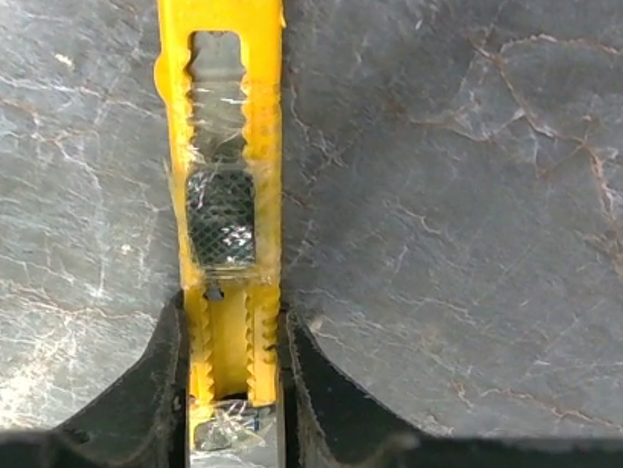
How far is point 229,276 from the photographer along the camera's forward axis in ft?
0.42

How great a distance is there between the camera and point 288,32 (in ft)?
0.39

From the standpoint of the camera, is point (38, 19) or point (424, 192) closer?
point (38, 19)

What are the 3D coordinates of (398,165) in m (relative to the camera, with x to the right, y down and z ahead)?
(0.019, -0.015, 0.134)

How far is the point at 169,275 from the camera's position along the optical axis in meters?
0.14

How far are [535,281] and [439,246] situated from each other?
2.8 cm

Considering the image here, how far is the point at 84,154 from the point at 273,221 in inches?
1.72

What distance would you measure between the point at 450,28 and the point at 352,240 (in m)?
0.05

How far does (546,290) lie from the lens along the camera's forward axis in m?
0.15

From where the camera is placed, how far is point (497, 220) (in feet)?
0.47

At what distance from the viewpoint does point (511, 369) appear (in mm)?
168

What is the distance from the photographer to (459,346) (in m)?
0.16

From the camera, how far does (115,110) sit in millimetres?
122

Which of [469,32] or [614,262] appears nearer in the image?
[469,32]

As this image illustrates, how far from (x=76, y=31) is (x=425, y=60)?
70 mm

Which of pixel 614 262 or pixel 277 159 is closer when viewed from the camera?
pixel 277 159

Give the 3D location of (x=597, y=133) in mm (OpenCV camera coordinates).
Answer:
(61, -22, 135)

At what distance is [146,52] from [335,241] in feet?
0.20

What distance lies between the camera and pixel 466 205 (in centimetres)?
14.1

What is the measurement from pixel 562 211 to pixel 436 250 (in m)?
0.03

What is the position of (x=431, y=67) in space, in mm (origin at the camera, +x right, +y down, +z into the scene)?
(24, -34, 125)
